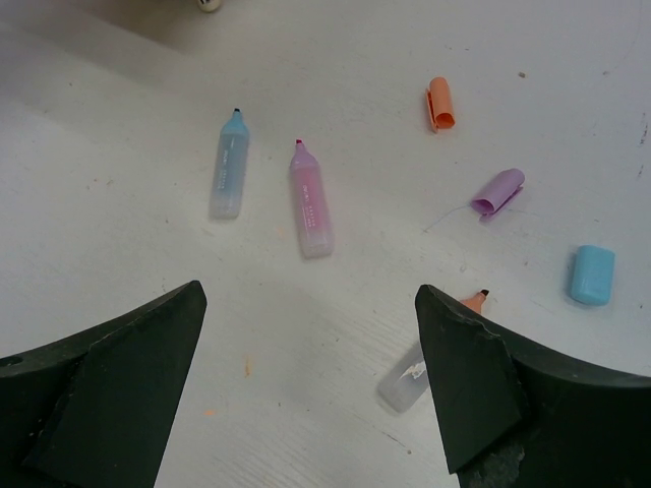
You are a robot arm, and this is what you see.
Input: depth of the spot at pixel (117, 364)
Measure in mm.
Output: 89 millimeters.
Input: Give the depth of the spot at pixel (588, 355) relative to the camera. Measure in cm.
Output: 27.0 centimeters.
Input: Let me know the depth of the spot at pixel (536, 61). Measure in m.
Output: 0.361 meters.
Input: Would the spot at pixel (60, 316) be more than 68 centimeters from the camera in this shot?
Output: No.
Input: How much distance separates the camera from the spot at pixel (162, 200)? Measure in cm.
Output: 33.0 centimeters.
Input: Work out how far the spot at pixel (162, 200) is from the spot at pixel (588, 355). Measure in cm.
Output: 34.1 centimeters.
